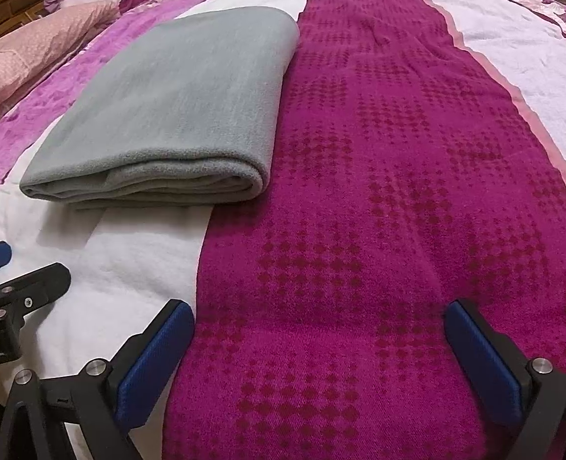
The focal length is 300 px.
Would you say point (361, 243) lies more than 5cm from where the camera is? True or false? True.
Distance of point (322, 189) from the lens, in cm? 12.7cm.
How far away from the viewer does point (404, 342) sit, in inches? 3.5in.
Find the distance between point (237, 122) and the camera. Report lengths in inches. 4.7in.
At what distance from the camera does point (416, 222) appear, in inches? 4.4in.
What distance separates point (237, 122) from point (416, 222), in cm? 8.3cm.
